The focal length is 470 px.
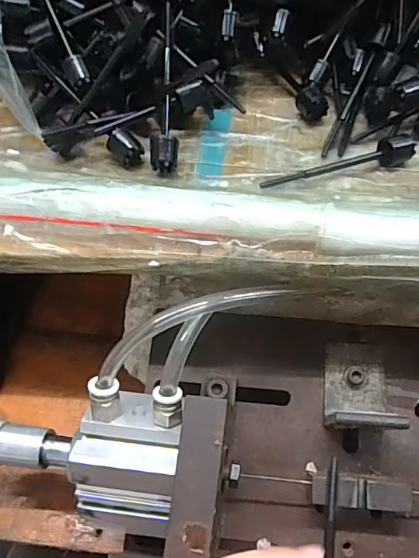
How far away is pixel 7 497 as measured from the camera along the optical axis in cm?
29.9

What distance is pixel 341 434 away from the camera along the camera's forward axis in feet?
0.873

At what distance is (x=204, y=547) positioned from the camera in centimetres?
19.3

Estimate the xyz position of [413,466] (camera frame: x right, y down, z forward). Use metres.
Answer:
(0.116, 0.106, 0.256)

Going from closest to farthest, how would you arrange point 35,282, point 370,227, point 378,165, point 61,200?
point 370,227 → point 61,200 → point 378,165 → point 35,282

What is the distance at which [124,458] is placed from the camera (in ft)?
0.720

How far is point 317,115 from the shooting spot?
28.0cm

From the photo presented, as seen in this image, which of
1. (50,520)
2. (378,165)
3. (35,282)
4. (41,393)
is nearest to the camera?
(378,165)

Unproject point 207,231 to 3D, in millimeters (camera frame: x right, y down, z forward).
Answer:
(0, -22, 226)

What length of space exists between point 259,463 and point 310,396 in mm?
49

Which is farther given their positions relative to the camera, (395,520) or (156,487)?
(395,520)

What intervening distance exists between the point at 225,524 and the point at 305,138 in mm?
225

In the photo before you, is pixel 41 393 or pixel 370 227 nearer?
pixel 370 227

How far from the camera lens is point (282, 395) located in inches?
10.92

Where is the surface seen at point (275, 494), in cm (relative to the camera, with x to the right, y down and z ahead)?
(3.8, 12.3, 26.1)

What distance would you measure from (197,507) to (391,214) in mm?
157

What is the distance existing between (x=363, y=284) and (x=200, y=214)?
84mm

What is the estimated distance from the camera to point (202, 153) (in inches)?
10.80

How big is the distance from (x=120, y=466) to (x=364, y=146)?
214 mm

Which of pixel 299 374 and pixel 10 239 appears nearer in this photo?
pixel 10 239

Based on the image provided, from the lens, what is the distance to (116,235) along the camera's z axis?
23.4 centimetres

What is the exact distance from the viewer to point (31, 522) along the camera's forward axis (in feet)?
0.947
